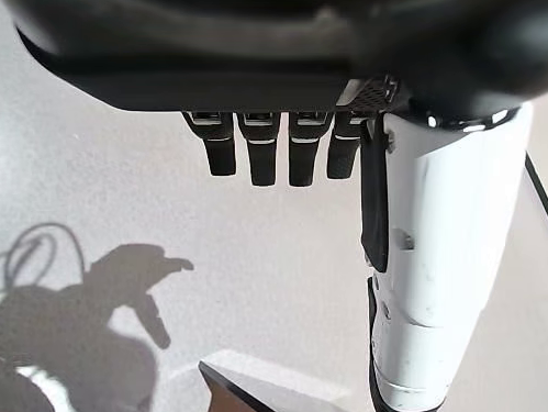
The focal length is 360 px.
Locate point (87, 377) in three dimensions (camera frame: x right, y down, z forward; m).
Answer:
(-0.253, 0.233, 0.491)

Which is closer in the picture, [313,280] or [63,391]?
[63,391]

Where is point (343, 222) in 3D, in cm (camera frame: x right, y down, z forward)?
(16.0, 3.9, 81.6)

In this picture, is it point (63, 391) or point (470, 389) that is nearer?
point (63, 391)

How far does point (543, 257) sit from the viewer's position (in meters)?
1.175

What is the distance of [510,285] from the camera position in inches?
40.96

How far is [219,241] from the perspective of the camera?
649 mm

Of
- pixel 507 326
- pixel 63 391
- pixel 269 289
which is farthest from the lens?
pixel 507 326

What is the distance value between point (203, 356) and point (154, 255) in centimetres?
18.1

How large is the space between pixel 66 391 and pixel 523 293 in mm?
1187

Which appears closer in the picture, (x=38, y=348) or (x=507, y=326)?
(x=38, y=348)

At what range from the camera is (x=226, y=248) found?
2.133ft

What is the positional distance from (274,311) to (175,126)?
39.2cm

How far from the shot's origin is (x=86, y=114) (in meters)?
0.598

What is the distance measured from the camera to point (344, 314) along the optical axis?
29.02 inches

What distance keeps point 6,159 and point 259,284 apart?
0.438 metres

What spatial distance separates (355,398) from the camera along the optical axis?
69.1 cm

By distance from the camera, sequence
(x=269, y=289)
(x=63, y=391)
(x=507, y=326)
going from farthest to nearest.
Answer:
1. (x=507, y=326)
2. (x=269, y=289)
3. (x=63, y=391)

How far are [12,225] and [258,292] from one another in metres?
0.389

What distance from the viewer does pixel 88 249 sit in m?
0.537

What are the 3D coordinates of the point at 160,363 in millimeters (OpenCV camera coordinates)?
(-170, 237, 541)

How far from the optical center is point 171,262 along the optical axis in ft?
1.948

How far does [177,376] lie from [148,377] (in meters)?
0.042
